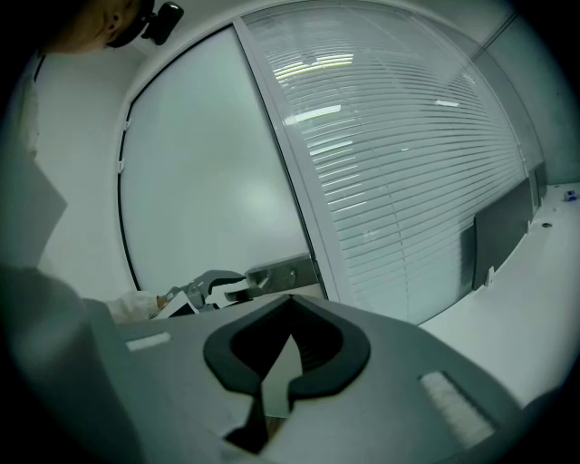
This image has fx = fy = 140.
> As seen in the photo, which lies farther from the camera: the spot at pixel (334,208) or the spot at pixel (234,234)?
Of the spot at pixel (334,208) and the spot at pixel (234,234), the one with the larger depth is the spot at pixel (234,234).
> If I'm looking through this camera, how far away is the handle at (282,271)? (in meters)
The handle at (282,271) sits 0.301 meters from the camera.
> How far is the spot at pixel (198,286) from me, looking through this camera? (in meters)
In this image, the depth of the spot at pixel (198,286) is roughly 0.202 meters.
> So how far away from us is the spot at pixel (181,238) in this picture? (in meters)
Along the camera's viewing axis, the spot at pixel (181,238) is 0.361 meters out.
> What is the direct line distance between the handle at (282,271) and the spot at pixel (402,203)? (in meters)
In the real scene, the handle at (282,271) and the spot at pixel (402,203) are separated by 0.319 meters, point to point.
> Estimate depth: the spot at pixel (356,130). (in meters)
The camera is separated from the spot at pixel (356,130) by 0.259 meters.
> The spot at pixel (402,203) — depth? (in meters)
From the look of it, the spot at pixel (402,203) is 0.260 meters from the camera.
